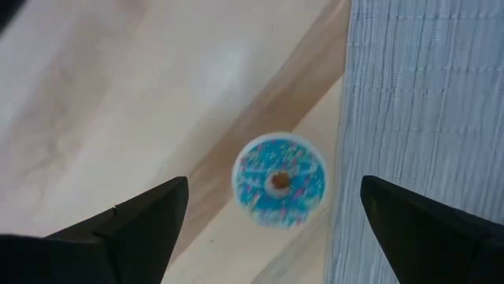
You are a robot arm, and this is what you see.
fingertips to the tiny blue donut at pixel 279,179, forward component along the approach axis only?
approx. 2.0 centimetres

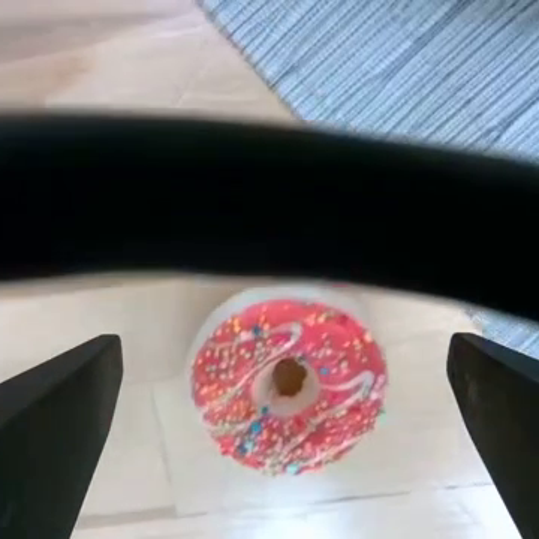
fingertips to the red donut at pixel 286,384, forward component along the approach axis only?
approx. 1.1 centimetres

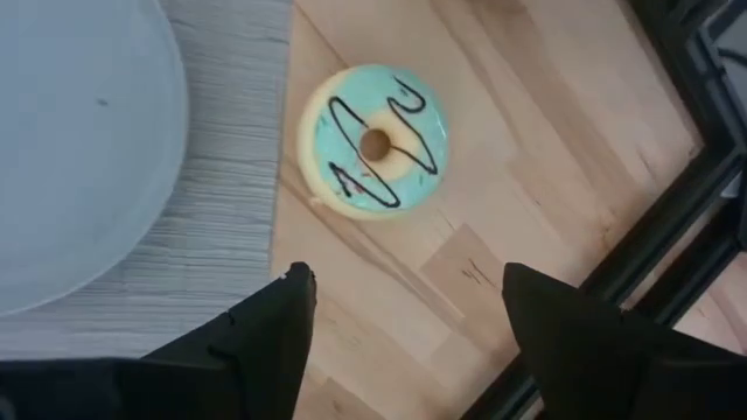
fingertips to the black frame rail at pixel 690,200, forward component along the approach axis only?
approx. 15.7 centimetres

